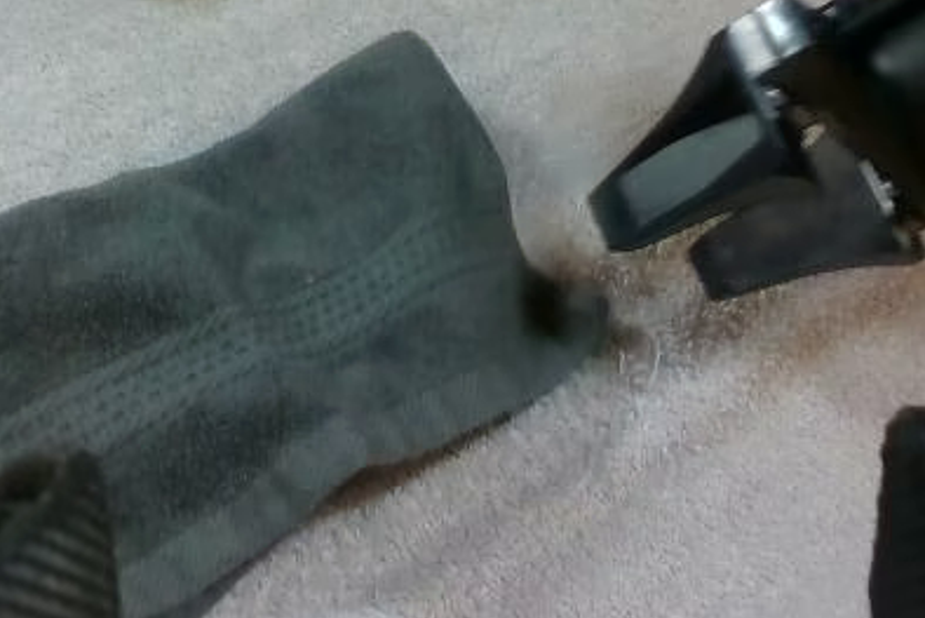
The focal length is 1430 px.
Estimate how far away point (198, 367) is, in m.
0.454
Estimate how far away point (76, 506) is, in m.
0.098
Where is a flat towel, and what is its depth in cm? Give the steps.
Position in the image: (172, 316)
Edge pixels: (36, 199), (258, 556)
Apparent size = √((258 − 36)² + (556 − 199)²) = 420 px
Real size ≈ 13.7 cm
Distance from the camera = focal length × real size ÷ apparent size = 1430 × 13.7 ÷ 420 = 46.6 cm
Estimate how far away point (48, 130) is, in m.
0.511
